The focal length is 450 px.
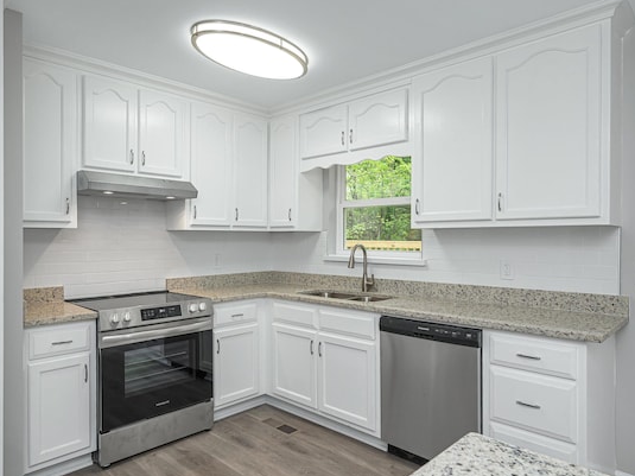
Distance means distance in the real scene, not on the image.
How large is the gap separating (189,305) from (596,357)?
2.37 meters

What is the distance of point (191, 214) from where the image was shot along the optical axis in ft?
11.4

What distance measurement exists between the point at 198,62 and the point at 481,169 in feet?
6.29

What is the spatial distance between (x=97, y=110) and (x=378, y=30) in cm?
186

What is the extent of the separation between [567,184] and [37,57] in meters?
3.13

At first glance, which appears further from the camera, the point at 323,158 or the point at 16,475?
the point at 323,158

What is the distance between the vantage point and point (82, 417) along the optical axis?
8.49 feet

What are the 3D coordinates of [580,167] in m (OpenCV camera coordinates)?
(1.36, -0.36, 2.39)

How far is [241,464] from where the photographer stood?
270 centimetres

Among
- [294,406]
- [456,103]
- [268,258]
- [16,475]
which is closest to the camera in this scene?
[16,475]

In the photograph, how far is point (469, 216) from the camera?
2.80 meters

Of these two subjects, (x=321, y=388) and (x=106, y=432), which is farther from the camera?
(x=321, y=388)

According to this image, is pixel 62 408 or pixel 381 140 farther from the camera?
pixel 381 140

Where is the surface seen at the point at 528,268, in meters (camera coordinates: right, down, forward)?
(1.31, 0.19, 2.85)

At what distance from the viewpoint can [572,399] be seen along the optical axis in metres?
2.14

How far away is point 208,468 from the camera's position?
265 centimetres

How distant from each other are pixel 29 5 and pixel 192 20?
800 mm

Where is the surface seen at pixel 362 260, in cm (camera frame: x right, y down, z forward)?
(37, 19, 380)

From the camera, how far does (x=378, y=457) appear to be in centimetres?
282

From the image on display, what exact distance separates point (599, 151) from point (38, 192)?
3.13 meters

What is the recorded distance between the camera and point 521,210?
259 cm

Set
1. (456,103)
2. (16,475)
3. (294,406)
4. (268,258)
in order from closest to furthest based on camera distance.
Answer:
1. (16,475)
2. (456,103)
3. (294,406)
4. (268,258)

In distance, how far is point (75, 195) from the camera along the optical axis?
2.83m
